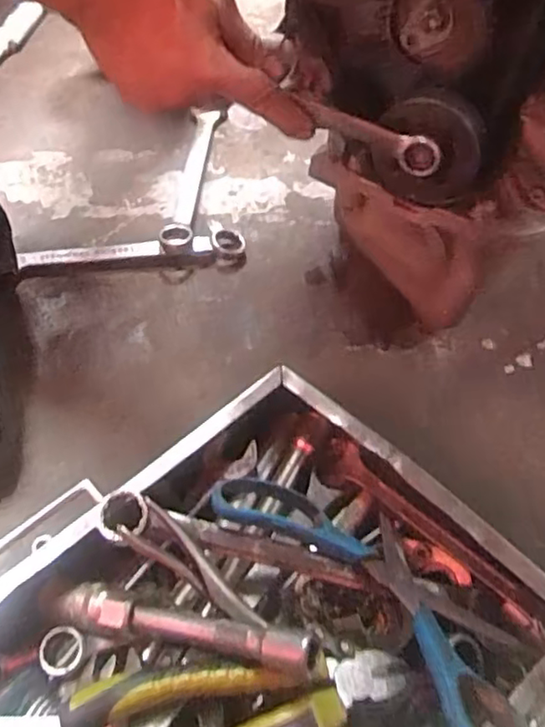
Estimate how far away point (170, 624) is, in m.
0.347
